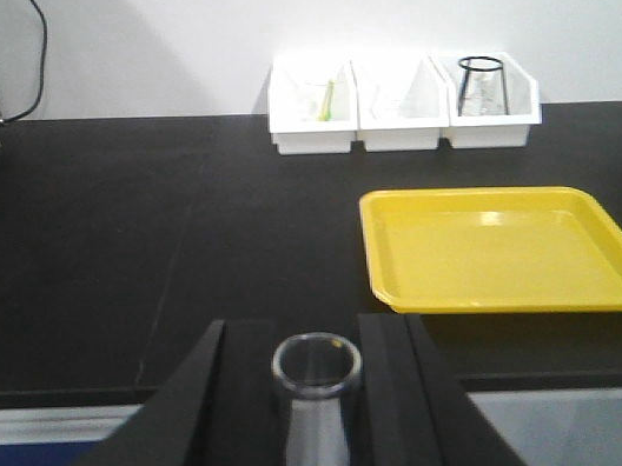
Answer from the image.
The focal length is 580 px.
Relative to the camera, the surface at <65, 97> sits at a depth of 120 centimetres.
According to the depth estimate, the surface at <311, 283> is 73 centimetres from the camera.
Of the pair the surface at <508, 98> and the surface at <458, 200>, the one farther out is the surface at <508, 98>.
